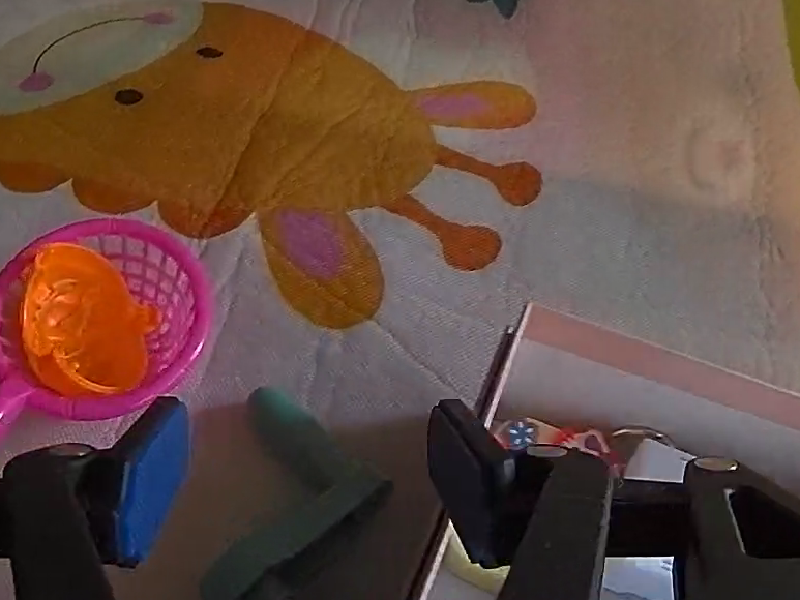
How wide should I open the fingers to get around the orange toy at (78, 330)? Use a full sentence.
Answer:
To grasp the orange toy at (78, 330), the gripper must open about 1.9 inches.
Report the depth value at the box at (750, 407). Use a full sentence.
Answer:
The z-distance from the camera to the box at (750, 407) is 7.9 inches.
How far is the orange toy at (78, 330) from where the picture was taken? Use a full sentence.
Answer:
In camera coordinates, the orange toy at (78, 330) has a depth of 10.2 inches.
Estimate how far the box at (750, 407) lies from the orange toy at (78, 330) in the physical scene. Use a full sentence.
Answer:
The orange toy at (78, 330) and the box at (750, 407) are 8.7 inches apart.
